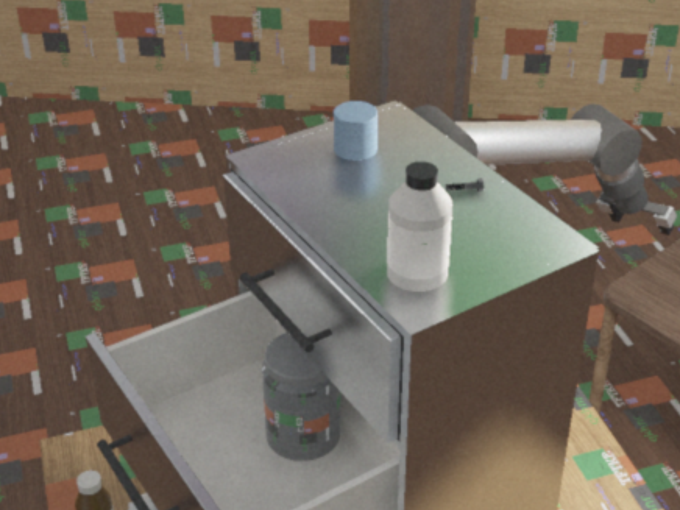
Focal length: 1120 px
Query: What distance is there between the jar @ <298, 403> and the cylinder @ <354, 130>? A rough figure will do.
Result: 0.3 m
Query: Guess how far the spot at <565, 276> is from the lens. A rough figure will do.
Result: 1.1 m
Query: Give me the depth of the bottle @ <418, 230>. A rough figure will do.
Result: 1.0 m
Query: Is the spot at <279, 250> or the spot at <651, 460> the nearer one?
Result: the spot at <279, 250>
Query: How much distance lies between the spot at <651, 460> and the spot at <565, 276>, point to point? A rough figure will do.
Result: 1.6 m
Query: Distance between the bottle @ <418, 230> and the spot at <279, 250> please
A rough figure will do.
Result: 0.2 m
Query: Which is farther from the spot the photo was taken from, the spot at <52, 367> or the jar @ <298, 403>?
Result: the spot at <52, 367>
